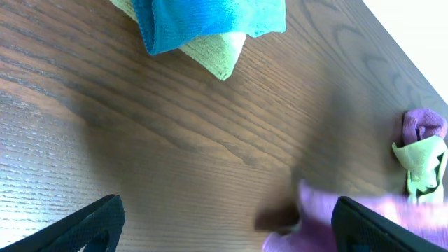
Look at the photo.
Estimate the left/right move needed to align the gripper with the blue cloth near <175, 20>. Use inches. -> Left: 1.3 inches.
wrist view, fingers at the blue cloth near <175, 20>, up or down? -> Up.
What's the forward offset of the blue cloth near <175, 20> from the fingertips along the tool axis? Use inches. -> 3.9 inches.
